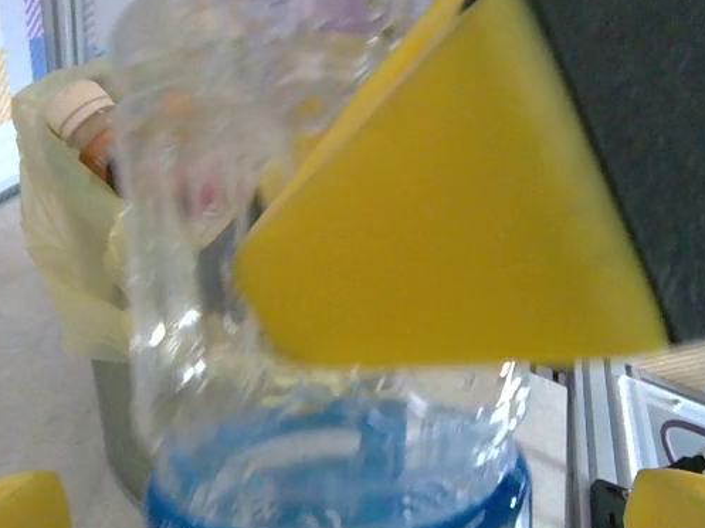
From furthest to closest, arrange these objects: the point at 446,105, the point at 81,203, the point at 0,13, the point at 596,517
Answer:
the point at 0,13, the point at 596,517, the point at 81,203, the point at 446,105

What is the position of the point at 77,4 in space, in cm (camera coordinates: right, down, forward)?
(-32.8, -30.8, 66.7)

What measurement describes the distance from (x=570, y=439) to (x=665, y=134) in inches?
24.43

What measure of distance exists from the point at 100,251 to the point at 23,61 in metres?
0.567

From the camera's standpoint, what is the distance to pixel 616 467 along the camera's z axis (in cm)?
57.6

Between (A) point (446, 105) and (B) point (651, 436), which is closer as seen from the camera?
(A) point (446, 105)

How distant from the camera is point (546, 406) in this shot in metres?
0.623

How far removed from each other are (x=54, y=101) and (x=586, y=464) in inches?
22.34

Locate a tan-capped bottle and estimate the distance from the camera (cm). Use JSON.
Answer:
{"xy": [81, 107], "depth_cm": 27.3}

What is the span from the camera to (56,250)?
251 mm

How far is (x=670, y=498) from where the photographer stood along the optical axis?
0.082 metres

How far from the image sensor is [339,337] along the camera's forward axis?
5.7 cm

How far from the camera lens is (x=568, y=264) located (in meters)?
0.047

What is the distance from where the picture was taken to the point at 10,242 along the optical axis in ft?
2.031

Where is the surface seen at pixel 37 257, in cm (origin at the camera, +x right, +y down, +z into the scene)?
(-14.9, -0.3, 25.9)

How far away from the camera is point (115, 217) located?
8.94 inches

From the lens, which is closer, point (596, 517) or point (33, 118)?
point (33, 118)

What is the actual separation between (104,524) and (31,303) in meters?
0.260
